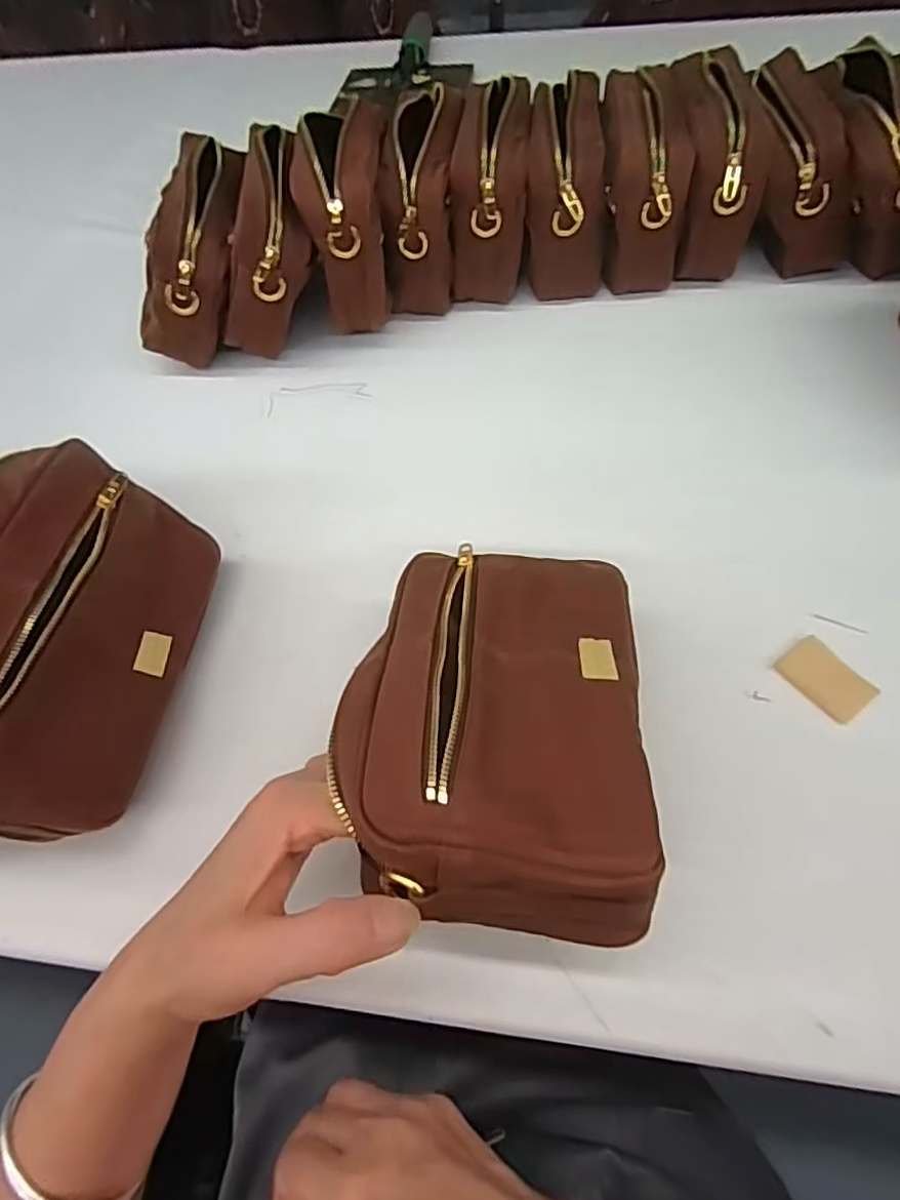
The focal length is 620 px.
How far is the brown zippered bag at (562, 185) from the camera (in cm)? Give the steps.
Edge pixels: (570, 71), (570, 300)
Real span ~ 20.2 cm
Apparent span = 300 - 71 = 229 px
Depth = focal length * real span / apparent span = 620 * 20.2 / 229 = 54.7 cm
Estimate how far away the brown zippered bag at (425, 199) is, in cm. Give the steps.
Edge pixels: (427, 85), (411, 314)
Real span ~ 20.1 cm
Apparent span = sqrt((427 - 411)**2 + (314 - 85)**2) = 230 px
Depth = focal length * real span / apparent span = 620 * 20.1 / 230 = 54.2 cm
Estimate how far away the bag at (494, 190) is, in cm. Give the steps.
Edge pixels: (493, 80), (483, 304)
Real span ~ 19.3 cm
Apparent span = sqrt((493 - 483)**2 + (304 - 80)**2) = 224 px
Depth = focal length * real span / apparent span = 620 * 19.3 / 224 = 53.4 cm
